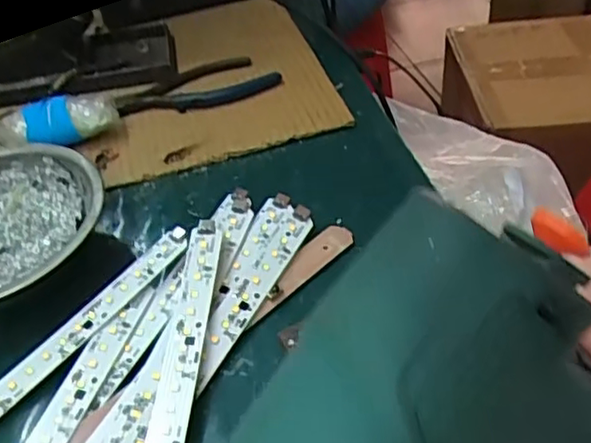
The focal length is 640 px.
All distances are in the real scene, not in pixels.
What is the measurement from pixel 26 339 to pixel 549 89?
945 mm

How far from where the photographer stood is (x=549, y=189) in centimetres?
61.9

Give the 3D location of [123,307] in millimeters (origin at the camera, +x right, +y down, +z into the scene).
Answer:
(-89, 45, 334)

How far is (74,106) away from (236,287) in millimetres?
184

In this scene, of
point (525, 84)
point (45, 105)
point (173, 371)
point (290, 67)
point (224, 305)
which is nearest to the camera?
point (173, 371)

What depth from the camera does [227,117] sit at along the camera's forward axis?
1.456 feet

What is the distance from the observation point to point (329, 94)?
1.495ft

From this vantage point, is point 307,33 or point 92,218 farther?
point 307,33

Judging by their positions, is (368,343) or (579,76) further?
(579,76)

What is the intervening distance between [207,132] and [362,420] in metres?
0.35

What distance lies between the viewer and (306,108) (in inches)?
17.63

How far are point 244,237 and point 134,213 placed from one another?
84mm

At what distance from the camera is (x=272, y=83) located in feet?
1.54

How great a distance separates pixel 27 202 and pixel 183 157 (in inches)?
3.91

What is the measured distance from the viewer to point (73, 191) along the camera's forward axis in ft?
1.26

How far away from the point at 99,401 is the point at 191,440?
5.2 centimetres

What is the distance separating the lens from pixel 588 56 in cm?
104.9

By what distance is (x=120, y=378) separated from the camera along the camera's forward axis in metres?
0.31

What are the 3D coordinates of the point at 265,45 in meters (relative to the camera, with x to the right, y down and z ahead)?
(-0.024, -0.139, 0.502)

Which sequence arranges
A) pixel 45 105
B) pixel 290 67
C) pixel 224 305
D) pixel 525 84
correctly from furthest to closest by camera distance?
pixel 525 84 > pixel 290 67 > pixel 45 105 > pixel 224 305

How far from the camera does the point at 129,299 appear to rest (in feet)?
1.10

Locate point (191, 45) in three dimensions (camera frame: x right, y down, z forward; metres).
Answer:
(-0.084, -0.144, 0.523)

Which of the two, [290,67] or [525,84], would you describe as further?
[525,84]
